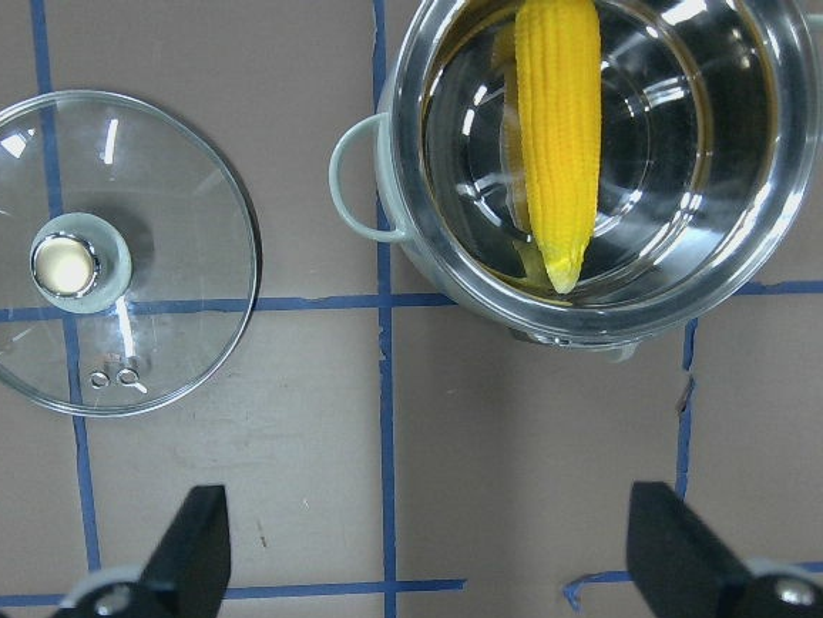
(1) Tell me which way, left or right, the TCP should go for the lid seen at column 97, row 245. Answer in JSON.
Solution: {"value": "left"}
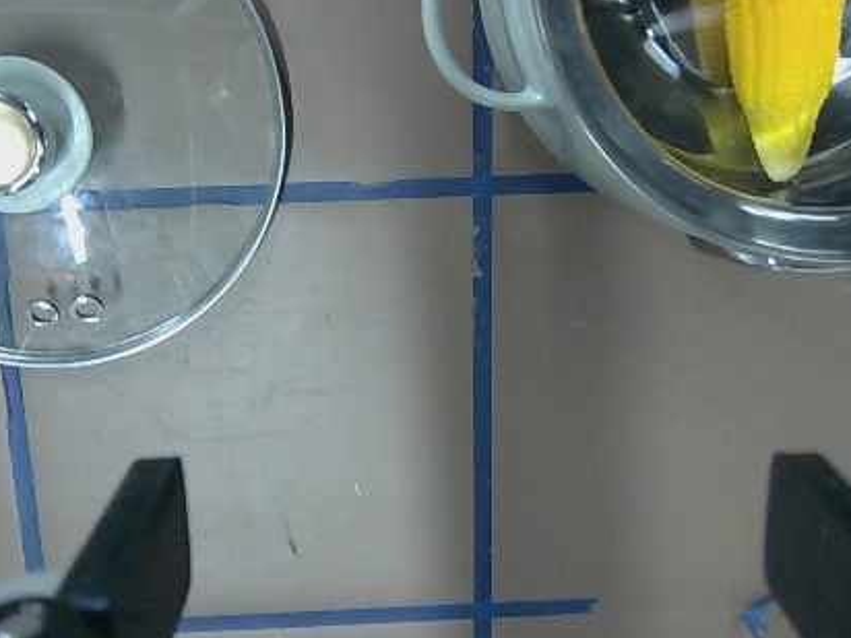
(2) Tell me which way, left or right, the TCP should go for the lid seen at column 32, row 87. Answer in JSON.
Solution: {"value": "left"}
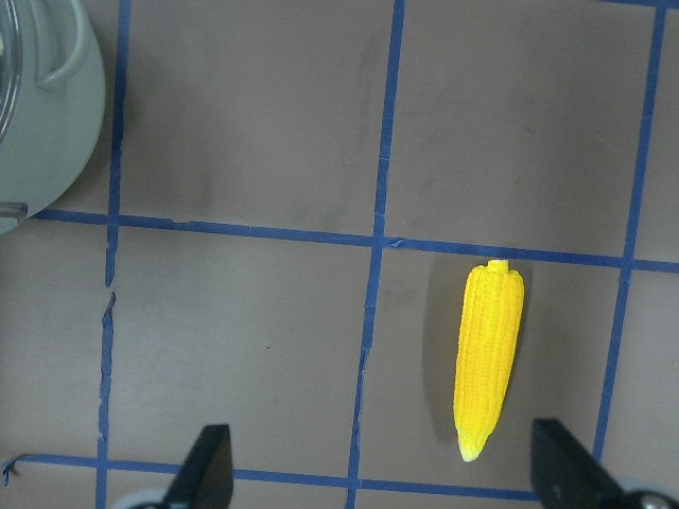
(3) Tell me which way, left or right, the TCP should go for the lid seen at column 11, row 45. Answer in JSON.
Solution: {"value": "left"}
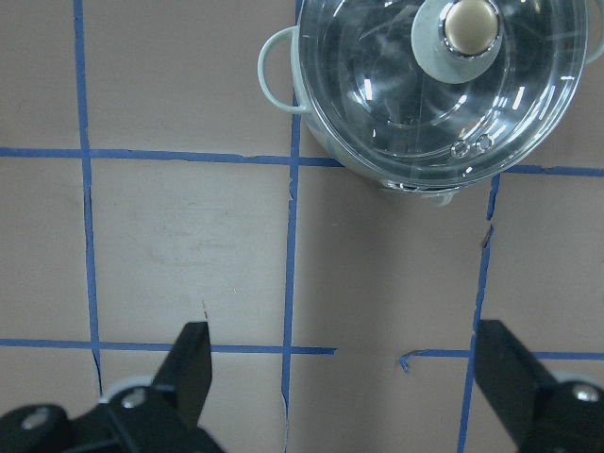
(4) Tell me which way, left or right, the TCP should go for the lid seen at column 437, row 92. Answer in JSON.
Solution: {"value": "right"}
